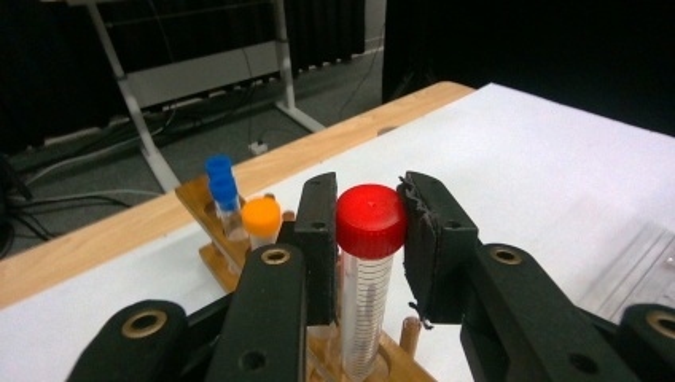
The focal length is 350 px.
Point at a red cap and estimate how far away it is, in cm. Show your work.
Position in the image: (371, 214)
Edges: (370, 185), (370, 258)
Size in the image = 258 - 185 = 73 px
Actual size ≈ 2.0 cm
Depth = focal length · actual size / size in the image = 350 · 2.0 / 73 = 9.6 cm
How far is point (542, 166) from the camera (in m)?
0.43
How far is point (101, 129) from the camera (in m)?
1.84
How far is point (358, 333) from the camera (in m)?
0.12
